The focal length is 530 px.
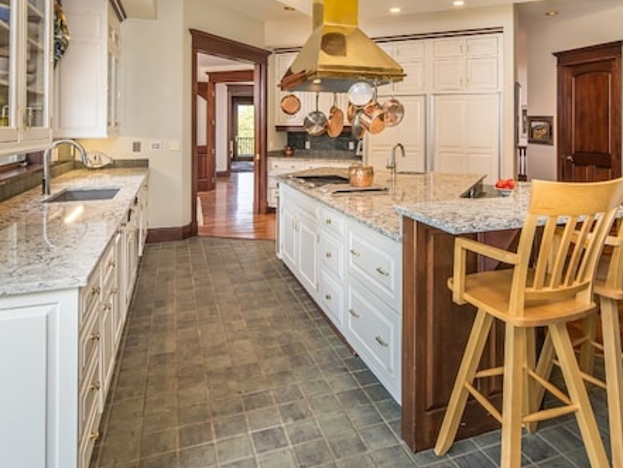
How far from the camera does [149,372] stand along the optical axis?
287 centimetres

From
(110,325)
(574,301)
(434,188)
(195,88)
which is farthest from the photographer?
(195,88)

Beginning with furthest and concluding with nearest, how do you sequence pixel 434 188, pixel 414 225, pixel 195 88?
1. pixel 195 88
2. pixel 434 188
3. pixel 414 225

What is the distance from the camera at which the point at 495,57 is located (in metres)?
6.37

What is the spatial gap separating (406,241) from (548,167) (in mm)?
6855

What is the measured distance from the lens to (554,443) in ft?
6.87

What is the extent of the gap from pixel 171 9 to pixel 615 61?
18.0 feet

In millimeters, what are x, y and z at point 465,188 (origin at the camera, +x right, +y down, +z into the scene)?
(1117, -327, 3799)

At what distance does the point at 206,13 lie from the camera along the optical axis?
6562 millimetres

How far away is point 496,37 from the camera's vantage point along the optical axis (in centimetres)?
636

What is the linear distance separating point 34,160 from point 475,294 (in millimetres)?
3831

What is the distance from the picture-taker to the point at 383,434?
7.22 ft

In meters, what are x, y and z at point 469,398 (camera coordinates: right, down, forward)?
(0.64, 0.67, 2.12)

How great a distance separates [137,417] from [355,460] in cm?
100

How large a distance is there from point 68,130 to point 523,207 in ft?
13.4

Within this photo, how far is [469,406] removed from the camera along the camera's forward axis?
84.5 inches

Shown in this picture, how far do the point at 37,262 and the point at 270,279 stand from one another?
2.94 meters

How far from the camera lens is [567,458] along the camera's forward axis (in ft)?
6.49

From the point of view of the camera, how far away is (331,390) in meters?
2.62

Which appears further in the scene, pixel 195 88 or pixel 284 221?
pixel 195 88

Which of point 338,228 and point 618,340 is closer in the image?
point 618,340

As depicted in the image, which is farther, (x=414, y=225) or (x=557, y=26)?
(x=557, y=26)

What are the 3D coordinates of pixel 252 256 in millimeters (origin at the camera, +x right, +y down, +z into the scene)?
(-598, 233, 5535)
